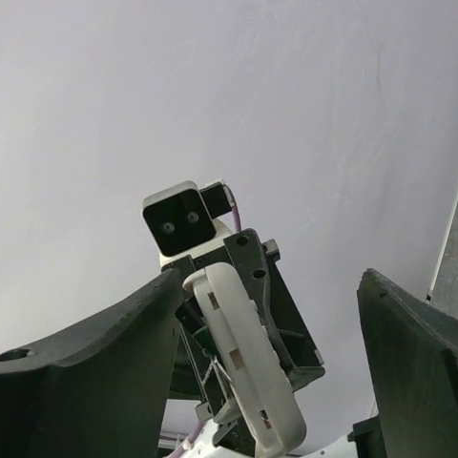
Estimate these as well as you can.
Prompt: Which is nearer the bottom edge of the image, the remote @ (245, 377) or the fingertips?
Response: the remote @ (245, 377)

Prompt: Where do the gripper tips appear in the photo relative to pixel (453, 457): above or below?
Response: above

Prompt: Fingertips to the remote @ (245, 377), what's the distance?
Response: 4.8 centimetres

